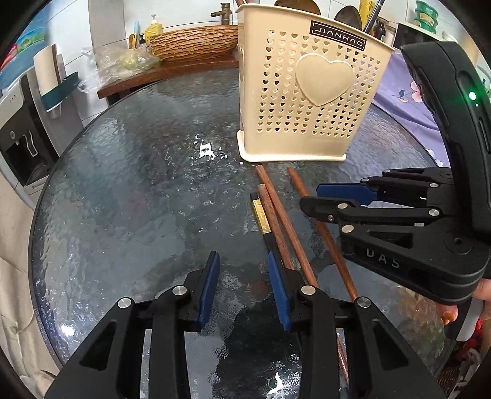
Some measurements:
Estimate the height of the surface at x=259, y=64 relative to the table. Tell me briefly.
Relative to the table, the height of the surface at x=259, y=64 is 10.5 centimeters.
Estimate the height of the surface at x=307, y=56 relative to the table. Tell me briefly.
The surface at x=307, y=56 is 11.7 centimeters above the table.
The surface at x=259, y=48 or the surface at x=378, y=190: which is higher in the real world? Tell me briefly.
Of the surface at x=259, y=48 and the surface at x=378, y=190, the surface at x=259, y=48 is higher.
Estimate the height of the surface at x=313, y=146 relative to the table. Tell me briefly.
The surface at x=313, y=146 is 2.1 centimeters above the table.
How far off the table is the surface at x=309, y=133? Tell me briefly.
The surface at x=309, y=133 is 3.9 centimeters above the table.
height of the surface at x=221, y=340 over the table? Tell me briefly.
The surface at x=221, y=340 is 0.0 centimeters above the table.
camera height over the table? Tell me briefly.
The lens's height over the table is 13.4 centimeters.
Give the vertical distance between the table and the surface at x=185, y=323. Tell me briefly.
The surface at x=185, y=323 is 5.6 centimeters above the table.
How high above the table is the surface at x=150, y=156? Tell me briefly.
The surface at x=150, y=156 is 0.0 centimeters above the table.
